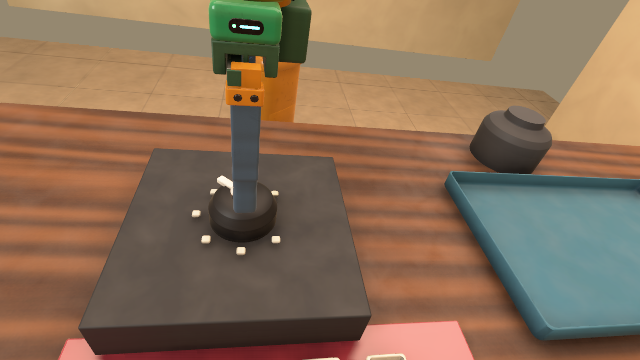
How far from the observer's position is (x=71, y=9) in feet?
10.030

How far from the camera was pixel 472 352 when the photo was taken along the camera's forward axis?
0.320m

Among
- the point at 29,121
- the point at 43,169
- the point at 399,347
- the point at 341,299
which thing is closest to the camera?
the point at 341,299

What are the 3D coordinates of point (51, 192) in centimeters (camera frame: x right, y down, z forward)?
(-30.9, 1.4, 38.9)

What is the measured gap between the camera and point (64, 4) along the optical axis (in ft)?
9.926

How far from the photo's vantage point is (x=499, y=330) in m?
0.341

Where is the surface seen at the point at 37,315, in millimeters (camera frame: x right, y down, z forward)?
(-240, 115, 287)

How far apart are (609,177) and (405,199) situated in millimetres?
422

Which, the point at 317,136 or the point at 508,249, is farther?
the point at 317,136

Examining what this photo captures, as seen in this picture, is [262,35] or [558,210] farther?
[558,210]

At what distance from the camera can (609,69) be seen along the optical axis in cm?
219.2

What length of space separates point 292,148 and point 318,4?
10.518 ft

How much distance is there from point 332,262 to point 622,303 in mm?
348

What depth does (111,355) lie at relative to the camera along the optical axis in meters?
0.269

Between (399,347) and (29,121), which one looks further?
(29,121)

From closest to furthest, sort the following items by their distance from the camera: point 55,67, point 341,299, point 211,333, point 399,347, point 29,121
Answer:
point 211,333 < point 341,299 < point 399,347 < point 29,121 < point 55,67

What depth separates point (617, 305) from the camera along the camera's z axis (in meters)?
0.383

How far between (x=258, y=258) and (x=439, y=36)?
154.41 inches

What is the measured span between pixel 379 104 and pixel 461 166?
84.07 inches

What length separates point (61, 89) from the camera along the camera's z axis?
2.099 m

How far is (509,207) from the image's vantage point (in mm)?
490

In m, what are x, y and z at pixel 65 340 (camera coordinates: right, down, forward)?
(-0.207, 0.131, 0.275)

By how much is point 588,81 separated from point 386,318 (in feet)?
9.183
